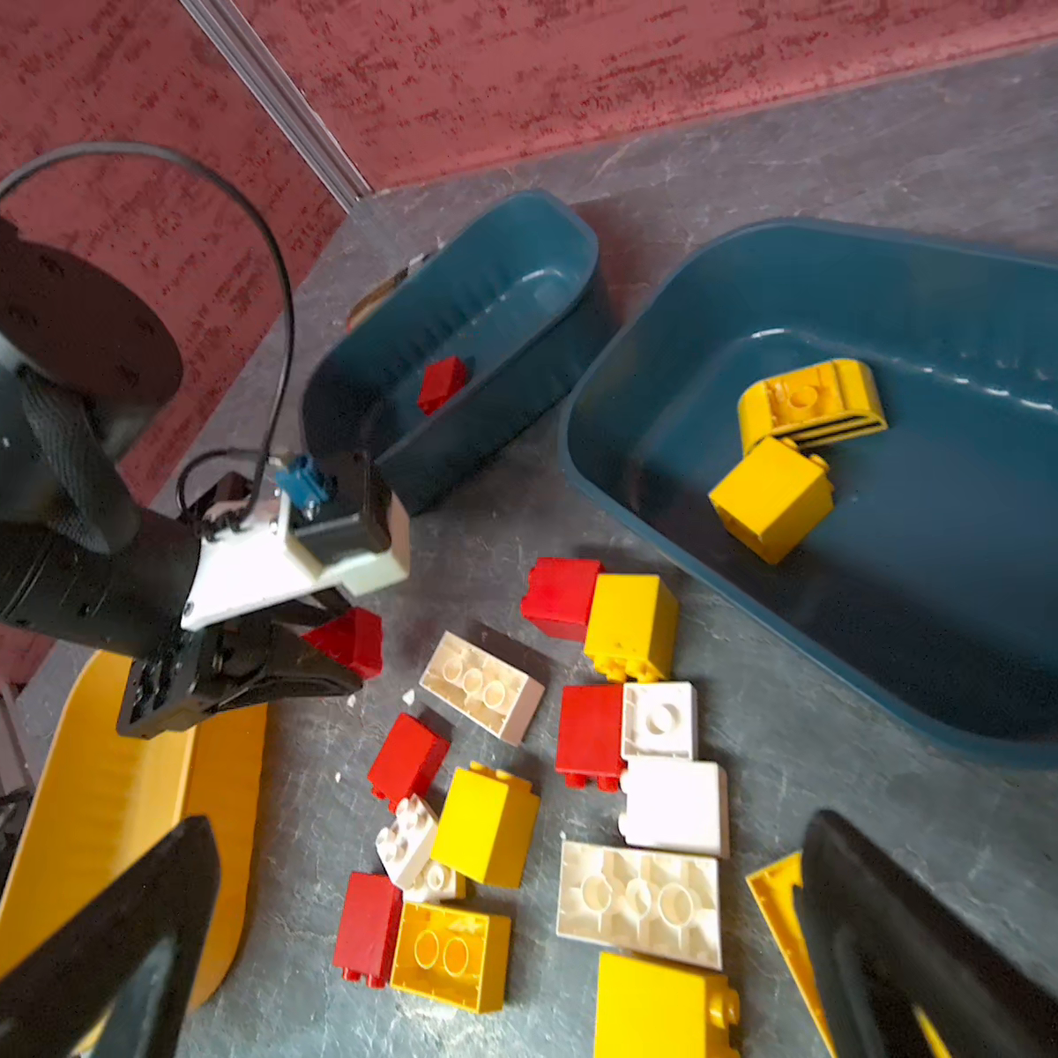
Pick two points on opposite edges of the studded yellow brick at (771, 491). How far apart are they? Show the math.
True size ≈ 4.2 cm
Opposite edges: (741, 461), (810, 530)
Size in pixels = √((810 − 741)² + (530 − 461)²) = 98 px
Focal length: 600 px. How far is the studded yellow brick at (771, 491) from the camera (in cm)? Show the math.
Depth = focal length × true size / size in pixels = 600 × 4.2 / 98 = 25.7 cm
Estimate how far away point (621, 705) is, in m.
0.277
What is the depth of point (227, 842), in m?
0.349
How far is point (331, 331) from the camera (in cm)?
66.7
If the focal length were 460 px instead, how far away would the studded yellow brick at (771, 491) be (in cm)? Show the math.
Depth = focal length × true size / size in pixels = 460 × 4.2 / 98 = 19.7 cm
